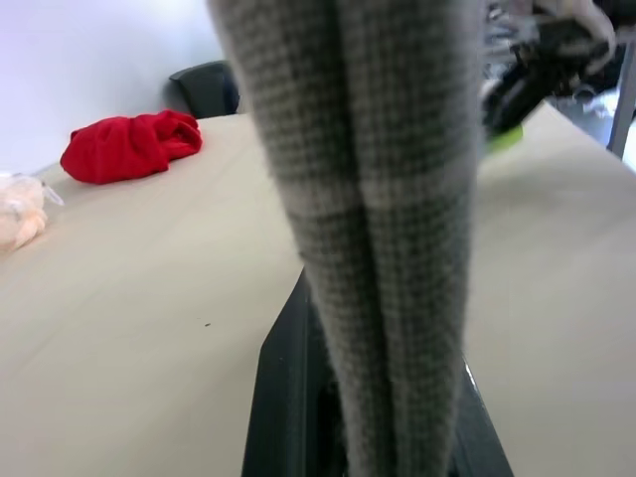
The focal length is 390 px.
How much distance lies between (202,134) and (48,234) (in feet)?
1.074

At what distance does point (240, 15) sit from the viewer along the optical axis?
0.041m

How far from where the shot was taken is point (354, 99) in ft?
0.137

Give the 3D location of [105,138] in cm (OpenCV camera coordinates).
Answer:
(-27.0, -13.0, 49.7)

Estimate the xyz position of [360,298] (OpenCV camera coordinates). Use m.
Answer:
(0.006, 0.007, 0.050)

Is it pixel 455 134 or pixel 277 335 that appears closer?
pixel 455 134

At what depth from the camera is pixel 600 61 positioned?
22.6 centimetres

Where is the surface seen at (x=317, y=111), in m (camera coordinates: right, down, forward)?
(0.000, -0.014, 0.042)

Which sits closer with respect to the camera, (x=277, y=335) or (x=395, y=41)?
(x=395, y=41)

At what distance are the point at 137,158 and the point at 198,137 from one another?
0.328ft

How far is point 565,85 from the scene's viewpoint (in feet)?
0.798

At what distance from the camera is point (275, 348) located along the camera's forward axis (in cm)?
6.5

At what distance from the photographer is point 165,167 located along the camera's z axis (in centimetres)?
50.9

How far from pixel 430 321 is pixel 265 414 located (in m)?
0.029

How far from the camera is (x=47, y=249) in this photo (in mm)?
357

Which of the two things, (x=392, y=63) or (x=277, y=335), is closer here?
(x=392, y=63)

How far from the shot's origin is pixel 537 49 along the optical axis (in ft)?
0.767

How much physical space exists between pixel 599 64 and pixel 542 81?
1.19 inches

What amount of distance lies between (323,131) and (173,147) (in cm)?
54.0

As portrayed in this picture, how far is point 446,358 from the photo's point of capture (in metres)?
0.052
